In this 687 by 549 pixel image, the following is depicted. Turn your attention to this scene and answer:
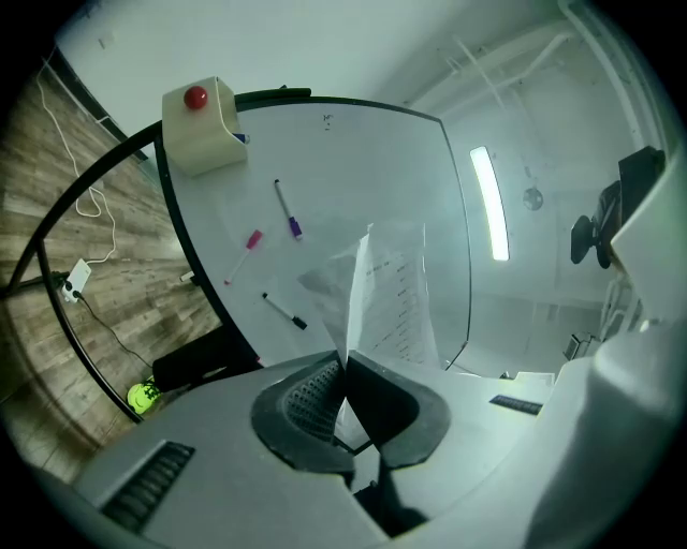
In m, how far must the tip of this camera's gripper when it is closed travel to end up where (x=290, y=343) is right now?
0.264

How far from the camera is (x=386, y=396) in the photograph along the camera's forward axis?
0.067m

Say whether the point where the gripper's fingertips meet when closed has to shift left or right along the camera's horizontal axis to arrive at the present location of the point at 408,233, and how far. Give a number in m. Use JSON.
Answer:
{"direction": "right", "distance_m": 0.172}

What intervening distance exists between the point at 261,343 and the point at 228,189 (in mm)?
299

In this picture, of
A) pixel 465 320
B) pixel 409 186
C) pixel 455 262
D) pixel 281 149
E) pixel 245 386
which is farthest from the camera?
pixel 465 320

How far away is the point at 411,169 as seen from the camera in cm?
41.0

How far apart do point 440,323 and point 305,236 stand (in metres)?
0.632

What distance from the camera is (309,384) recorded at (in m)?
0.070

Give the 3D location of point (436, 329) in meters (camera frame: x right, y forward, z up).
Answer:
(0.385, 0.597, -0.232)

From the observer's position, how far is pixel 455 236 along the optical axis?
0.568 m

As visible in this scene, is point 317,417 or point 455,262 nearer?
point 317,417

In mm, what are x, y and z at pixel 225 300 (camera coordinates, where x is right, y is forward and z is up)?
(-212, 256, -49)

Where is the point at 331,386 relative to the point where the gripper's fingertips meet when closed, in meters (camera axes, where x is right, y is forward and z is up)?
(-0.015, -0.024, -0.014)

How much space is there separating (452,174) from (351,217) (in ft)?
1.726

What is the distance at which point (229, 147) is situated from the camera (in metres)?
0.171

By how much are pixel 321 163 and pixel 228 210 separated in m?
0.203

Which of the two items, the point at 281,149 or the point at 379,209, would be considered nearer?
the point at 281,149

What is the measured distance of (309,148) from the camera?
0.280 meters

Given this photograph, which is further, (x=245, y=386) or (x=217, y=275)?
(x=217, y=275)

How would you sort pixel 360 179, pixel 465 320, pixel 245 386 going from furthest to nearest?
pixel 465 320 > pixel 360 179 > pixel 245 386

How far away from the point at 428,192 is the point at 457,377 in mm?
552

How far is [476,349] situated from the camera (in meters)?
1.697

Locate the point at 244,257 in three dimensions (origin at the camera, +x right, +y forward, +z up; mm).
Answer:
(-174, 261, 28)

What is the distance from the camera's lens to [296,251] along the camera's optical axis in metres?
0.303

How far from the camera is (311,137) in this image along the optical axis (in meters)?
0.277

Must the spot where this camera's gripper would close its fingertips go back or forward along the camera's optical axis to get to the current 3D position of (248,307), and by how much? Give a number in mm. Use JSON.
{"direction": "forward", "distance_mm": 167}

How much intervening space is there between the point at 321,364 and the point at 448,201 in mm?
672
